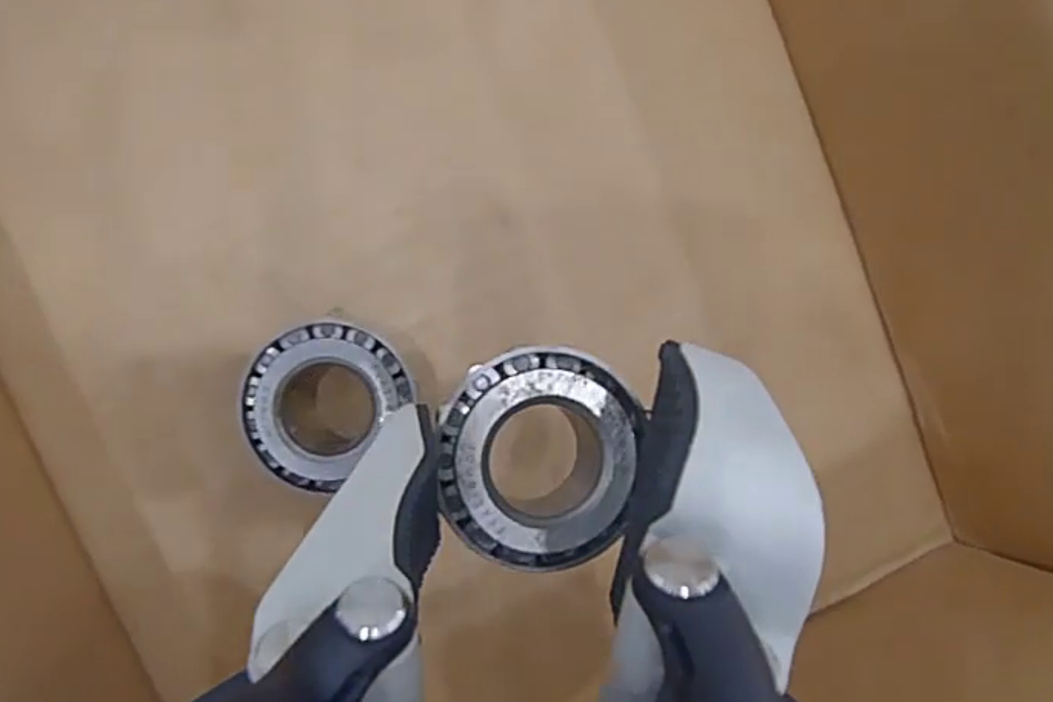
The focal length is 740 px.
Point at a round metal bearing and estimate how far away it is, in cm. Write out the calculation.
Position in the image: (568, 521)
Opposite edges: (519, 567), (552, 346)
Size in pixels = sqrt((552 - 519)**2 + (567 - 346)**2) = 223 px
Actual size ~ 3.7 cm
Depth = focal length * actual size / size in pixels = 740 * 3.7 / 223 = 12.3 cm
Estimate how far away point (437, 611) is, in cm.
17.4
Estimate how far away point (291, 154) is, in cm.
16.3
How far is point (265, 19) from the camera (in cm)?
16.0
